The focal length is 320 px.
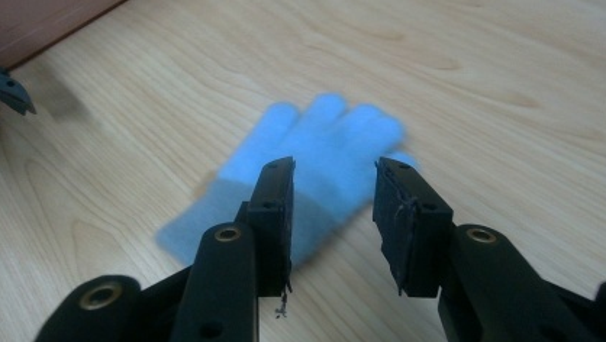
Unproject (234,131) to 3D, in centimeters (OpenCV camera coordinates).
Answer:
(-4.1, -2.4, 19.0)

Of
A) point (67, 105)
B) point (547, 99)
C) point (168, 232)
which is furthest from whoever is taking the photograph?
point (67, 105)

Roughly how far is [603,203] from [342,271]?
0.437 ft

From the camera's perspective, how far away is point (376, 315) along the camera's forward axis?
0.138m

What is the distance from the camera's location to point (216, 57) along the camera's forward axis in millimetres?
221

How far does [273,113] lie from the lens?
190 mm

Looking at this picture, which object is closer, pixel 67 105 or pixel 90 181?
pixel 90 181

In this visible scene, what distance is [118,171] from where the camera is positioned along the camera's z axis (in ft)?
0.598

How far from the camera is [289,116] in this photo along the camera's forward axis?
0.188 m

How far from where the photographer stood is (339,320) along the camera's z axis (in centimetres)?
13.9

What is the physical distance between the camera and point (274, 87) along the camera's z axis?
0.204 m

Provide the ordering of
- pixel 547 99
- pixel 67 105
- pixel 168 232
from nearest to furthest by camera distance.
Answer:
1. pixel 168 232
2. pixel 547 99
3. pixel 67 105

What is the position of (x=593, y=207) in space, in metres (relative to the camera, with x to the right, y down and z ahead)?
(0.143, 0.018, 0.153)

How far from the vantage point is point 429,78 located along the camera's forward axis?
0.198 metres

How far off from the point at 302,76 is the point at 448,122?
0.095 meters

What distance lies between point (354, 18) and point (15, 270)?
255mm

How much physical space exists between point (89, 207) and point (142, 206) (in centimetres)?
3.1

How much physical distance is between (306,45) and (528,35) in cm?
15.0

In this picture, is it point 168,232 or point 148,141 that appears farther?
point 148,141

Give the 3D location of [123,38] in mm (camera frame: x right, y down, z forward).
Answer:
(-135, -100, 237)

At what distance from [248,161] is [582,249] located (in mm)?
168

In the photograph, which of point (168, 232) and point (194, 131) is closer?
point (168, 232)

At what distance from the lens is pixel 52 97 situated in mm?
213
